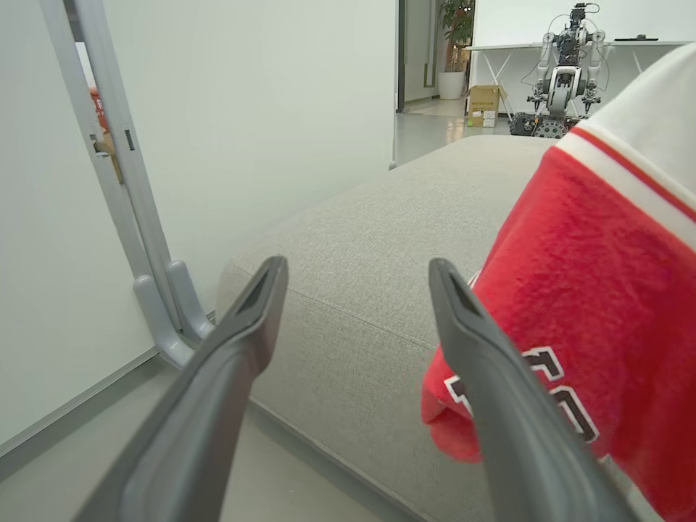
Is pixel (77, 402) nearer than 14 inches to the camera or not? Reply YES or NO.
NO

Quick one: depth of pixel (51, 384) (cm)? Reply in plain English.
Pixel (51, 384) lies at roughly 58.7 centimeters from the camera.

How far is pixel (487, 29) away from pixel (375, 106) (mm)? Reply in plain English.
In the real scene, pixel (487, 29) and pixel (375, 106) are separated by 2798 millimeters, point to point.

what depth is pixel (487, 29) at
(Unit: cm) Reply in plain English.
Pixel (487, 29) appears at a camera distance of 316.6 centimeters.

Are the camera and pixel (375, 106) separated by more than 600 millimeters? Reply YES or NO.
YES

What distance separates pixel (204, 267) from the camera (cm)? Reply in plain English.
From the lens, pixel (204, 267) is about 78.8 centimeters away.

